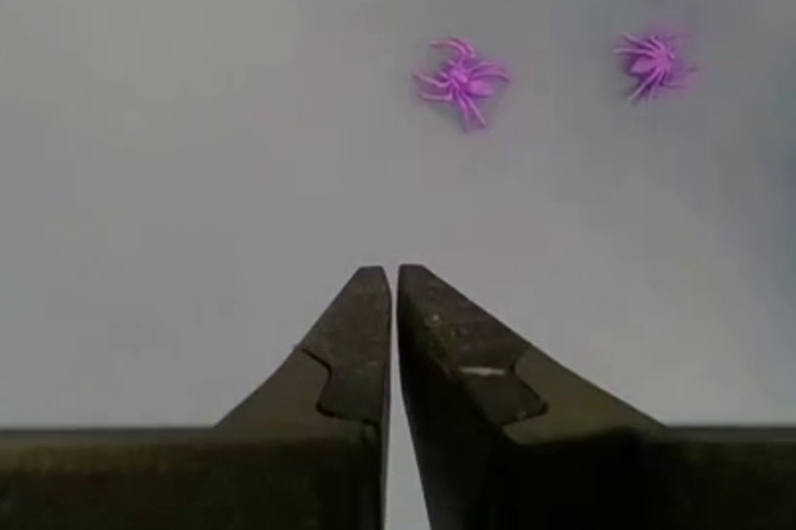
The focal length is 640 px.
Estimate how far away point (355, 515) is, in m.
0.04
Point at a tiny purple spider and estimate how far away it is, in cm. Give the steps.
Location: (659, 71)
Endpoints: (647, 35), (664, 92)
Span in the image = √((664 - 647)² + (92 - 35)²) = 59 px
Actual span ≈ 2.1 cm
Depth = focal length · actual span / span in the image = 640 · 2.1 / 59 = 22.8 cm
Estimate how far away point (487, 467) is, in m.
0.06
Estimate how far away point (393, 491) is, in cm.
21.1
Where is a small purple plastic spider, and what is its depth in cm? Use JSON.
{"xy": [467, 77], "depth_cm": 21.5}
